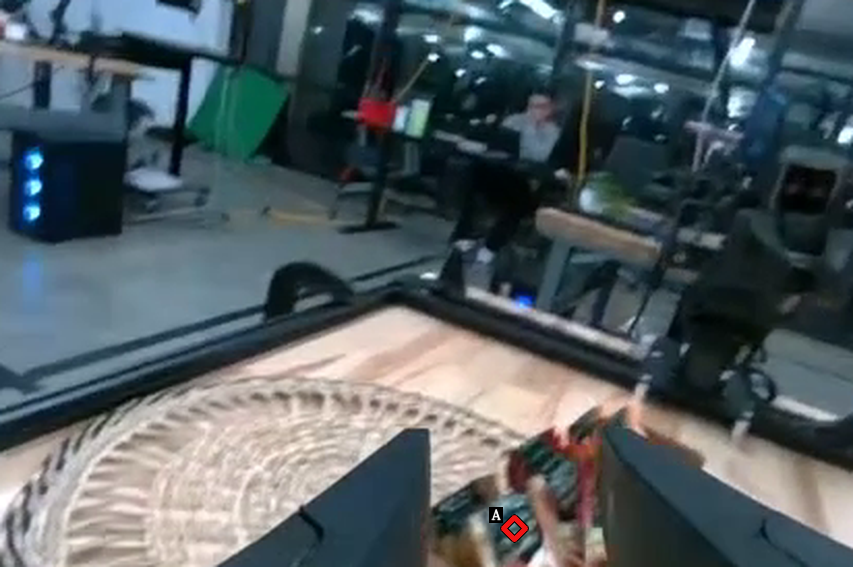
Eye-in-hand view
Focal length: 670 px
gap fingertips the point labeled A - 199 millimetres
